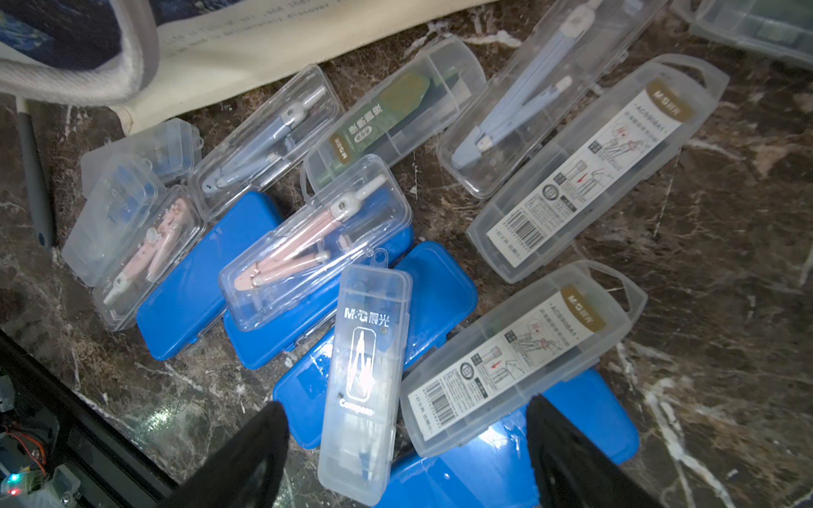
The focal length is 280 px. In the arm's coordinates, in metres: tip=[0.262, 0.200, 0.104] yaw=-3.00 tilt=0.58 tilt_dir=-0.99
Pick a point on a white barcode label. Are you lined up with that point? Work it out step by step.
White barcode label: at (642, 125)
Where the gripper would land: (442, 349)
Offset right in the image: about 0.102 m
Offset up in the image: about 0.114 m
Image right, in the arm's axes = (cos(yaw), sin(yaw)) = (cos(-3.00), sin(-3.00)) = (-0.990, -0.141)
Image up, in the arm's axes = (-sin(yaw), cos(yaw)) = (0.141, -0.990)
Move = offset right * image right + offset up * image up = 0.102 * (-0.990, -0.141) + 0.114 * (0.141, -0.990) = (-0.085, -0.127) m
Goal = tip + move = (0.262, 0.200) + (-0.085, -0.127) = (0.177, 0.073) m
Length of the move = sqrt((-0.085)^2 + (-0.127)^2) = 0.153 m
Lined up (within 0.02 m)? 0.153 >= 0.02, so no
